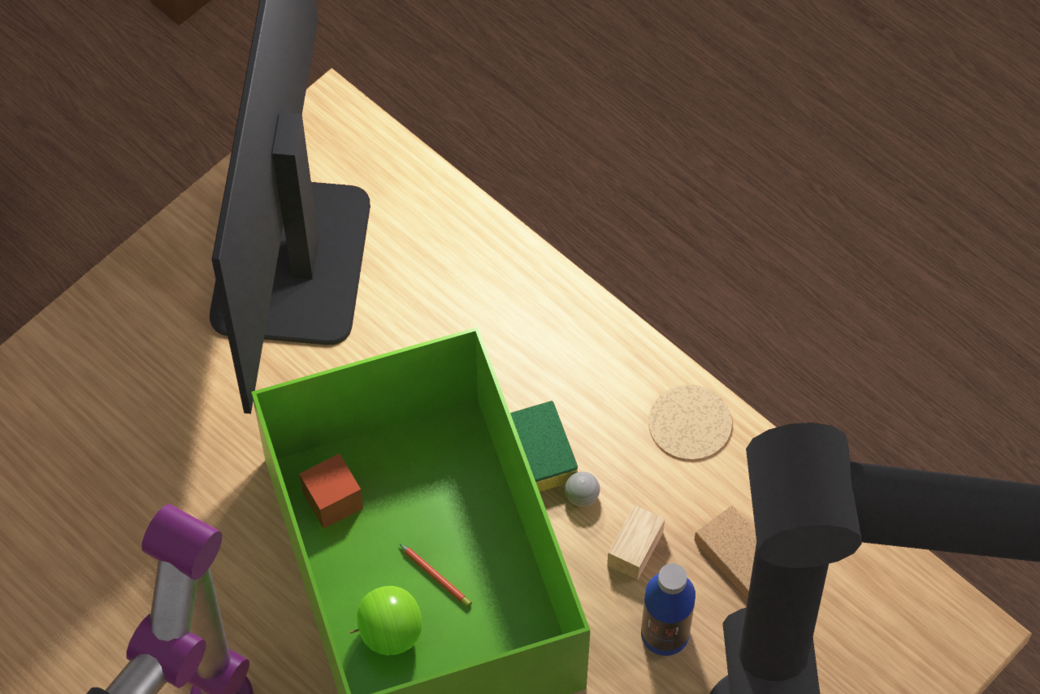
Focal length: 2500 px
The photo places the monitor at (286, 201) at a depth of 2.8 metres.
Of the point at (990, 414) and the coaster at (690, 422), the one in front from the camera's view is the coaster at (690, 422).
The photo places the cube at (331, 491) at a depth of 2.8 metres.
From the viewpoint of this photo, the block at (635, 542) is 2.8 metres away.
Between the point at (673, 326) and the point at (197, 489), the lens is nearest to the point at (197, 489).
